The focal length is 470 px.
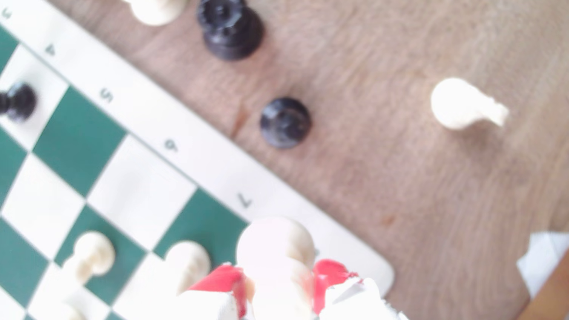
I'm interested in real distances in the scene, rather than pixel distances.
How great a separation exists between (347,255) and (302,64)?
8.3 centimetres

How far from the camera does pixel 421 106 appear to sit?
19.1cm

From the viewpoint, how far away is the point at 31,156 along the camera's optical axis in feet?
0.613

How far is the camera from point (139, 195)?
191 millimetres

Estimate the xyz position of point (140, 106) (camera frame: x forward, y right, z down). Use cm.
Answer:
(18.7, -6.0, -2.3)

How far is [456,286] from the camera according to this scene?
20.1cm

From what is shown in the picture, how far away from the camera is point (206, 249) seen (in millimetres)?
194

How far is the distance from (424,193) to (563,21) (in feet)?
0.409

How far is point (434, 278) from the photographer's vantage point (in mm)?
200

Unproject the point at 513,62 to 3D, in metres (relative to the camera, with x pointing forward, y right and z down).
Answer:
(0.190, 0.108, -0.048)

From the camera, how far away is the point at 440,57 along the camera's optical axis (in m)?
0.189

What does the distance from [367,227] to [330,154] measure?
36mm

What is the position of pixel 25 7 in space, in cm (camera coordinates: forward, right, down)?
(17.9, -12.3, -7.6)

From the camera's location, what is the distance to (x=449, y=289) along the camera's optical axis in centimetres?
20.1

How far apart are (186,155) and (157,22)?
5.9 cm

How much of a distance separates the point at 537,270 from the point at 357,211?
0.356 ft

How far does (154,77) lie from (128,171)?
4.1cm

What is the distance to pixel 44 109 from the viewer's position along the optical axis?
185mm
